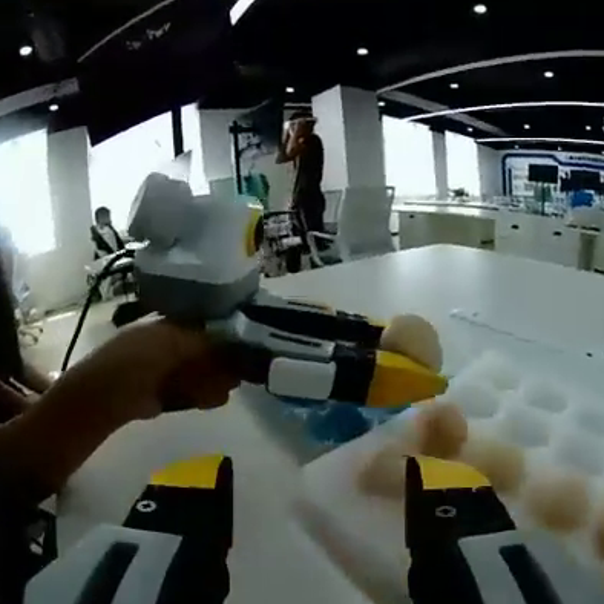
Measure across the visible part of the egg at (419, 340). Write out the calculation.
Real size ≈ 3.5 cm
Endpoints: (386, 327), (440, 349)
Size in the image = √((440 - 386)² + (349 - 327)²) = 58 px
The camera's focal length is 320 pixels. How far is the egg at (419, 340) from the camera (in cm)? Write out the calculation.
Distance from the camera = focal length × real size / size in the image = 320 × 3.5 / 58 = 19.3 cm
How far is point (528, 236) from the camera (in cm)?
221.1
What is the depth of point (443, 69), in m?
3.227
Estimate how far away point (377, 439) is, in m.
0.210
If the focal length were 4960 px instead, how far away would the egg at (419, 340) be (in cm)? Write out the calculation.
Distance from the camera = focal length × real size / size in the image = 4960 × 3.5 / 58 = 299.3 cm
